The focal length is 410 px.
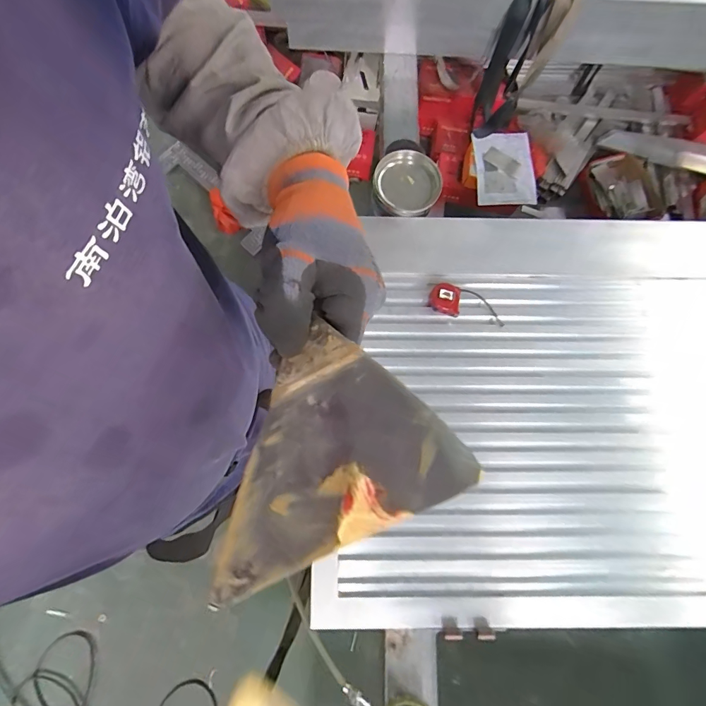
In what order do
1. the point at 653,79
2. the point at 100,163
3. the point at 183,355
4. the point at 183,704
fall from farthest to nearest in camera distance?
the point at 653,79, the point at 183,704, the point at 183,355, the point at 100,163

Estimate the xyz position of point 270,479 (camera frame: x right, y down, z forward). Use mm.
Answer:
(-39, 56, 190)

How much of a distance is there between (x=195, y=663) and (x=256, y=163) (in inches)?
54.44

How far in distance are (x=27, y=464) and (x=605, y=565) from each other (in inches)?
38.69

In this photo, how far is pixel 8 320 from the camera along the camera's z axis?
0.153m

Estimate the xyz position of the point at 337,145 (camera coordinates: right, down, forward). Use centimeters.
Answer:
(-1.3, -15.3, 28.5)

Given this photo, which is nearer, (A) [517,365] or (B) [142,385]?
(B) [142,385]

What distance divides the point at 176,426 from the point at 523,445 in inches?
30.84

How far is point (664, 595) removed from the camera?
849 mm

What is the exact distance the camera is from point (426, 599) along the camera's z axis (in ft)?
2.661

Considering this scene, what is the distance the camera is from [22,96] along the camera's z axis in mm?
139

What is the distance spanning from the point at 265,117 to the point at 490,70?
4.158 feet

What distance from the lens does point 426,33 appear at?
991 mm

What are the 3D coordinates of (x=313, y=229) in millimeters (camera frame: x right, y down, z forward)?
(-25, -77, 242)

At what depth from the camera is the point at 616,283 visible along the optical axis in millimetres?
938

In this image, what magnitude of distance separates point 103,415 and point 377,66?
3.898 feet

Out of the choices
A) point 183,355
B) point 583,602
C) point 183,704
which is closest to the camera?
point 183,355

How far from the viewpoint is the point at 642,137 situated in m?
1.378

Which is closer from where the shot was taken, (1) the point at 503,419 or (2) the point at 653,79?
(1) the point at 503,419

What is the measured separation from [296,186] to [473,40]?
102.8 centimetres

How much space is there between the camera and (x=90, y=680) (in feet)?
3.784

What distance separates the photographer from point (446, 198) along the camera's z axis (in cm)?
140.7

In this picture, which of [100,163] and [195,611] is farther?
[195,611]
